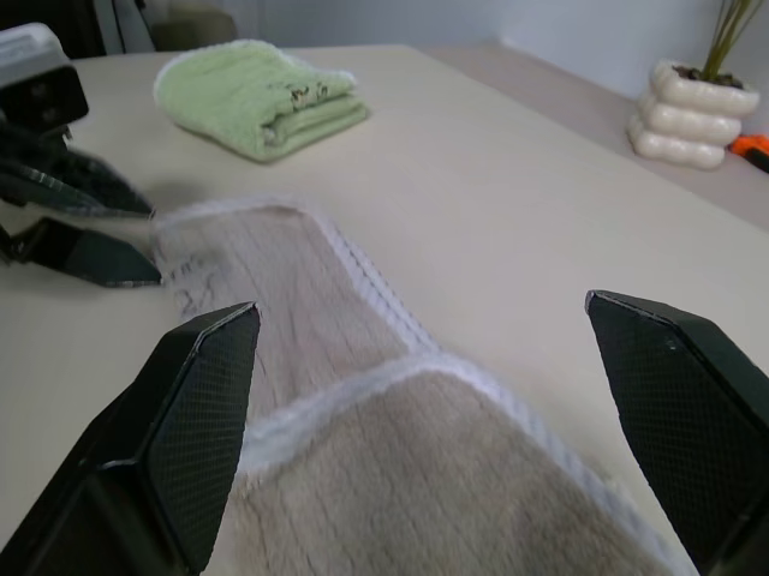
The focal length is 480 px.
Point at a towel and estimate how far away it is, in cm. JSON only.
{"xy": [238, 93], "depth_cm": 42.0}
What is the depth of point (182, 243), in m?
0.293
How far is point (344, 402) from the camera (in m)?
0.210
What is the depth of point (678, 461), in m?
0.071
